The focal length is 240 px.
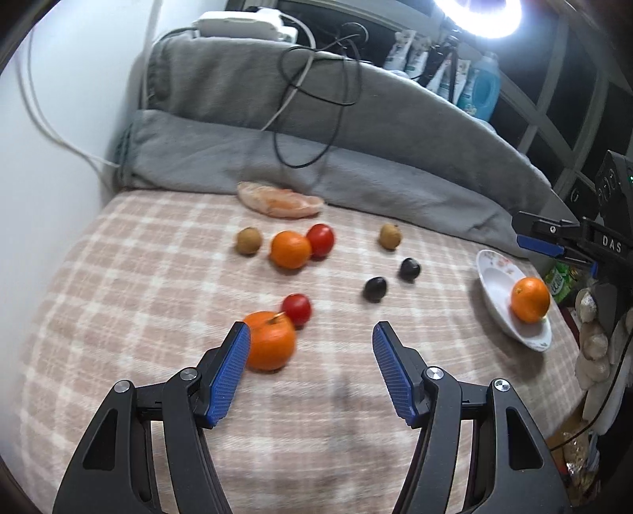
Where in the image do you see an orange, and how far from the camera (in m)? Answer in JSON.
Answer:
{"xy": [271, 340], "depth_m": 0.141}

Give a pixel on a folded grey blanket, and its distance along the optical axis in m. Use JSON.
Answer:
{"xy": [355, 166], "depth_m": 0.301}

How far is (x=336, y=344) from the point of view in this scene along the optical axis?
7.16 inches

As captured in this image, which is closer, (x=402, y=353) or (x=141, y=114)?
(x=402, y=353)

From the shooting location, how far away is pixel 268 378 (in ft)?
0.483

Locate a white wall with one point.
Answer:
(59,198)

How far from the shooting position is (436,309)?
0.775 feet

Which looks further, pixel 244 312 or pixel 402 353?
pixel 244 312

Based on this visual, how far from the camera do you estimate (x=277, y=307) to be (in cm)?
19.3

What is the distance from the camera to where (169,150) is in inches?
9.61

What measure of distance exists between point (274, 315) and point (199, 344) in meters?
0.059

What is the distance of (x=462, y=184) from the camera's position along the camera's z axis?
36.2 cm

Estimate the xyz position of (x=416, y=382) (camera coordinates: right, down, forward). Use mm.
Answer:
(35, 40, 69)

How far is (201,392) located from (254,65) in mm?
336

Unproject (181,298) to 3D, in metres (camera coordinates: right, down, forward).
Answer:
(-0.102, 0.028, 0.171)

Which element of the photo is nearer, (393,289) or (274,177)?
(393,289)

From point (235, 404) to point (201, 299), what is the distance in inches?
3.37

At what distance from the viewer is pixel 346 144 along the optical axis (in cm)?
31.7

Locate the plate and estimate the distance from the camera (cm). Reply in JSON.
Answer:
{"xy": [495, 276], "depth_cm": 29.7}

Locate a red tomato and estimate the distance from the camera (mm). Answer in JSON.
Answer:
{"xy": [297, 309], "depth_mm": 177}

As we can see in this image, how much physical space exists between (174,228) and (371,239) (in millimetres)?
226

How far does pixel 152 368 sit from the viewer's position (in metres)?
0.126
